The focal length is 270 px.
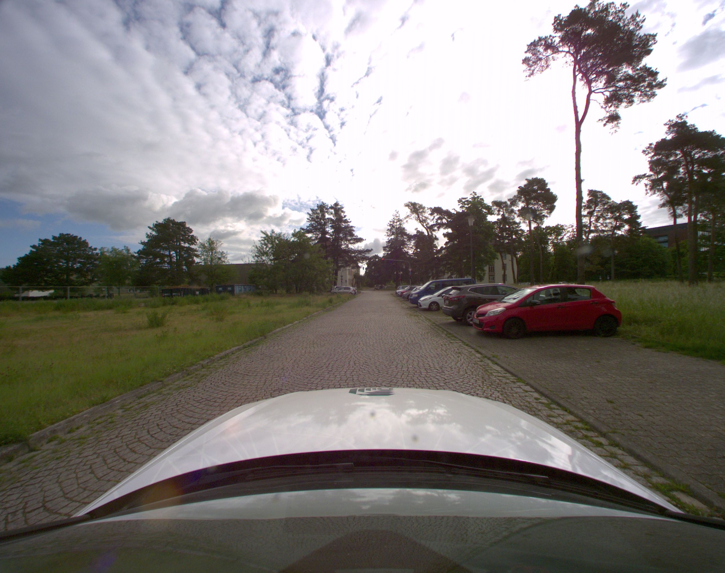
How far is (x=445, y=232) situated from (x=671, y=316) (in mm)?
36311

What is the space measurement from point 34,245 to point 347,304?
91.9m

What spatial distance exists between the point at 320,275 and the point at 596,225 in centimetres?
6059

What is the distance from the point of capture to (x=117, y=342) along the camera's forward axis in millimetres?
7421

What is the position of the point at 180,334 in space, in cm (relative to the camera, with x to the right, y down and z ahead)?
(-599, 156, 870)

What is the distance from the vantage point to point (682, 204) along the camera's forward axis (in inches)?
1434

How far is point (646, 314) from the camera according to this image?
817cm

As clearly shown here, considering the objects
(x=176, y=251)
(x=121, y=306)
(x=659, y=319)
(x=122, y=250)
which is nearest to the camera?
(x=659, y=319)

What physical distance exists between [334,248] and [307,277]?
65.5ft

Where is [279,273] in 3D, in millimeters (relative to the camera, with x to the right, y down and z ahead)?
(-12845, -1629, 39510)

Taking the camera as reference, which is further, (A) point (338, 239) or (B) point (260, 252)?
(A) point (338, 239)

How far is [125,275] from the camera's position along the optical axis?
215 ft

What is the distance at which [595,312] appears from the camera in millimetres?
7556

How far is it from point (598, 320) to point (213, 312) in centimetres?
1766

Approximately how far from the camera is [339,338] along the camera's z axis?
8.13 meters

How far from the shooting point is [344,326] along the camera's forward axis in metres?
10.3

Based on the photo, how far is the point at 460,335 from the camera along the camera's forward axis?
8.45 metres

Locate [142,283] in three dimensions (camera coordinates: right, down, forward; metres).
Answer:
(-50.51, -0.28, 60.78)

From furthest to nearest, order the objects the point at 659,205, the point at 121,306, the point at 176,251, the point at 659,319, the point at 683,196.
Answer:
the point at 176,251
the point at 659,205
the point at 683,196
the point at 121,306
the point at 659,319

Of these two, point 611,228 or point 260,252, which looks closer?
point 260,252

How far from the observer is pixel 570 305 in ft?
25.0

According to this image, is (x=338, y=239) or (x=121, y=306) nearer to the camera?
(x=121, y=306)

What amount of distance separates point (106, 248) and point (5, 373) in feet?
298
